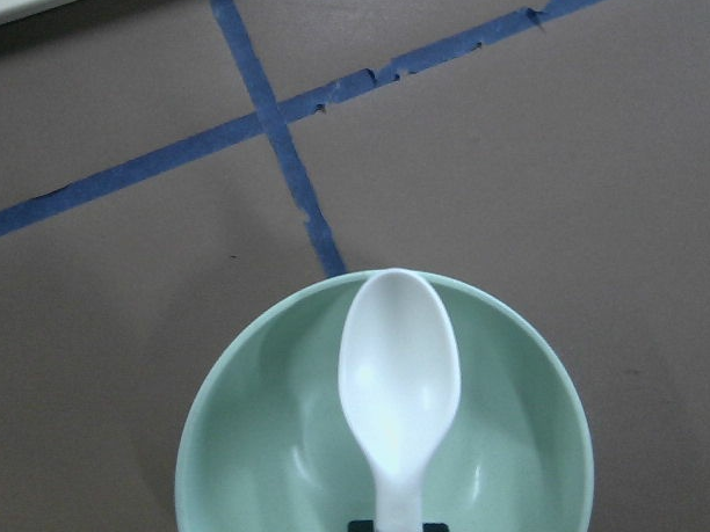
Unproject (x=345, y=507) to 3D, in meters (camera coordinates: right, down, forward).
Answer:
(-0.004, 0.092, 0.205)

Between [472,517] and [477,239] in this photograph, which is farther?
[477,239]

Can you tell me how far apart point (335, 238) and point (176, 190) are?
6.7 cm

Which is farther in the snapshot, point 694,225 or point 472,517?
point 694,225

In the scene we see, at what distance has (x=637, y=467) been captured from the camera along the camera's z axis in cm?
23.7

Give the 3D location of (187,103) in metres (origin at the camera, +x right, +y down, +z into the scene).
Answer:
(-0.068, -0.066, 0.219)

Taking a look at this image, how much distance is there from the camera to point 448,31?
0.746ft

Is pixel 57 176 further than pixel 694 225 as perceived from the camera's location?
No

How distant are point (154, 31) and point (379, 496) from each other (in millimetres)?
193

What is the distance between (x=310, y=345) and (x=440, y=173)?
3.59 inches

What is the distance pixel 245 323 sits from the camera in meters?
0.224

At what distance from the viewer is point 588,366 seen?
236 mm

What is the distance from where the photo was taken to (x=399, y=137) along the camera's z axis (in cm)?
22.7

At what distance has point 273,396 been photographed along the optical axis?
0.200 meters

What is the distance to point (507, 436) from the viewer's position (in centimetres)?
20.5

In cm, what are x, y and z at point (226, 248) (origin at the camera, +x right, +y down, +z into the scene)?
(-5.3, -0.7, 22.2)

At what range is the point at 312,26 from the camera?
0.223m

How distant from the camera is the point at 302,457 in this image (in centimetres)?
20.5

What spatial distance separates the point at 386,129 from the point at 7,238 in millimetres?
159

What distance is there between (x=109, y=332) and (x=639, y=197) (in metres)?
0.232

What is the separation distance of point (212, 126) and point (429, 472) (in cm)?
16.3
